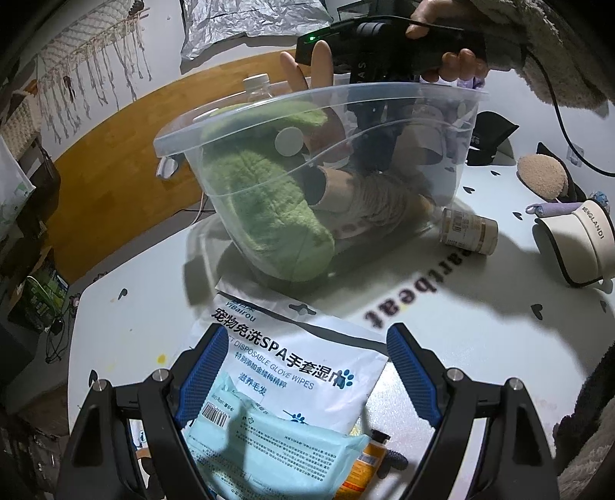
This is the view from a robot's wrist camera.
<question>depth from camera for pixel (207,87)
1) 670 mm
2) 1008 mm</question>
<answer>1</answer>
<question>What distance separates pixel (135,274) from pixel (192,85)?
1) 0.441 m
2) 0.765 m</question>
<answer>2</answer>
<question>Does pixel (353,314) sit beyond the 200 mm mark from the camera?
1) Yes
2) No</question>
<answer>1</answer>
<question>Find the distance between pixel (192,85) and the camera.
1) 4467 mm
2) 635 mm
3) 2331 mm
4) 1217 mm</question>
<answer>2</answer>
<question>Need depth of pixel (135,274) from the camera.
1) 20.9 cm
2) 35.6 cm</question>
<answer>2</answer>
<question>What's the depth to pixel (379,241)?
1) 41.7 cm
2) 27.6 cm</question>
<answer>2</answer>
